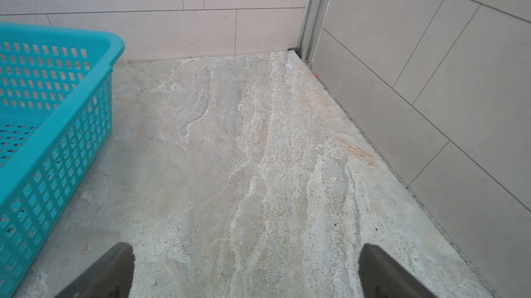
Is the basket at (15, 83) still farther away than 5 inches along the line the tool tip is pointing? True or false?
true
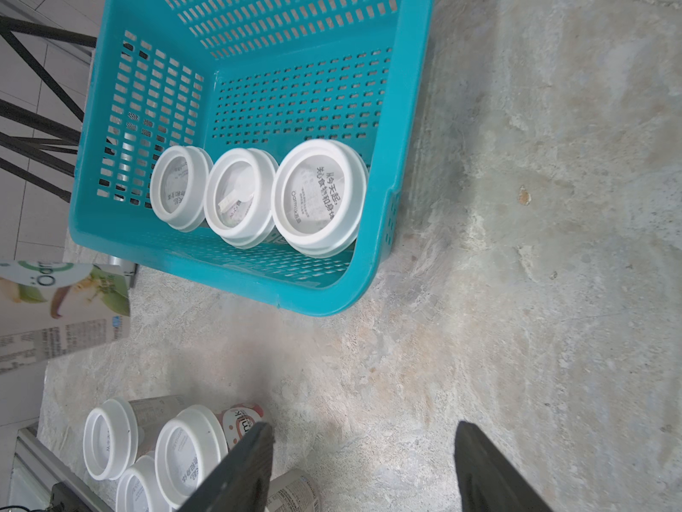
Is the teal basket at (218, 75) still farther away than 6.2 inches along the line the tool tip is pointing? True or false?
true
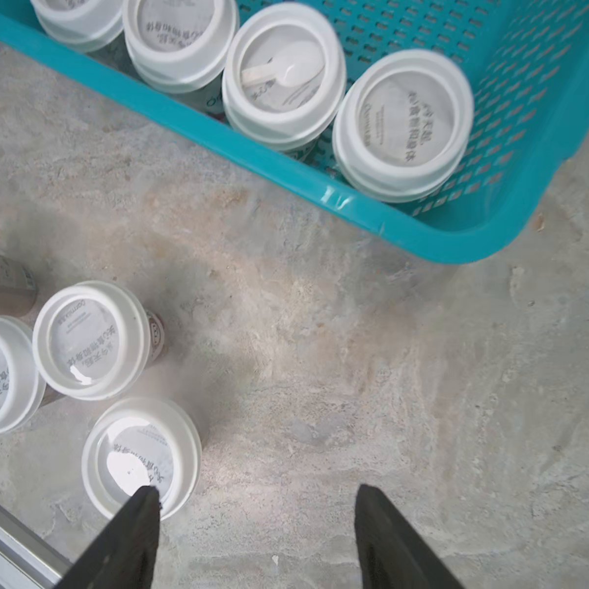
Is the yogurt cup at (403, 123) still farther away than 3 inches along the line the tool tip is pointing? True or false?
true
